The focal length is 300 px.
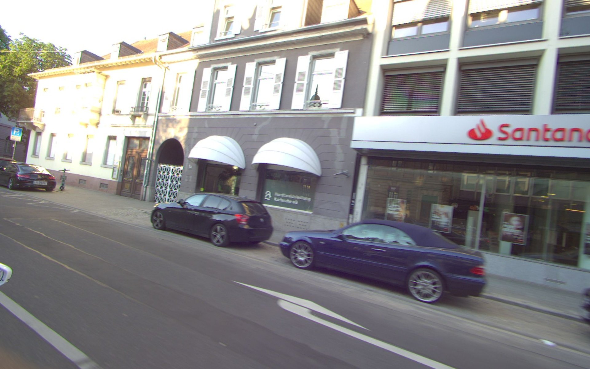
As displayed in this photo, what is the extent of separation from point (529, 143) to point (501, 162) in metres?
1.17

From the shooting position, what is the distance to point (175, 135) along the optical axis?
16.9 metres

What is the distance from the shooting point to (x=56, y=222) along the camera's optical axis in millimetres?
8442

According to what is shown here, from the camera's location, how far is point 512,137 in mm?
8350

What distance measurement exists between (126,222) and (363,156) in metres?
8.83

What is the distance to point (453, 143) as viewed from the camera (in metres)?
9.04

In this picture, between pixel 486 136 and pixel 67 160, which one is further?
pixel 67 160

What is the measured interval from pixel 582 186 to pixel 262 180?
36.9 feet

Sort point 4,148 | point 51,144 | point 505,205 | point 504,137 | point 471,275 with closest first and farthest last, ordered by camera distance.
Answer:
point 471,275 < point 504,137 < point 505,205 < point 51,144 < point 4,148

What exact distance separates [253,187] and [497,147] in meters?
9.35

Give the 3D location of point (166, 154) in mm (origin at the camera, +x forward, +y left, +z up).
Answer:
(18286, 7820, 2211)

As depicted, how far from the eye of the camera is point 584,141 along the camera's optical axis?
7.60 m

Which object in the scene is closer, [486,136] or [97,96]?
[486,136]

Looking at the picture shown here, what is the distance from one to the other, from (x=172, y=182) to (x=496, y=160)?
1522cm

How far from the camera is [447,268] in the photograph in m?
5.60

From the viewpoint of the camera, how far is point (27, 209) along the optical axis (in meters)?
10.0

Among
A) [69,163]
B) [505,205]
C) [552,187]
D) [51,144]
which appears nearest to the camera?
[552,187]

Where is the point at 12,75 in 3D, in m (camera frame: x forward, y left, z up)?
(27.98, 26.20, 10.40)

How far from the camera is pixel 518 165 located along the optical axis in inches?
356

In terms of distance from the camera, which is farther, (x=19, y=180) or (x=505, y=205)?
(x=19, y=180)

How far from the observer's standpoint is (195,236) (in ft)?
31.3

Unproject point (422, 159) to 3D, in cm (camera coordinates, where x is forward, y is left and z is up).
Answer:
(1041, -434, 109)

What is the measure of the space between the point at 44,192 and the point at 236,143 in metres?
11.6
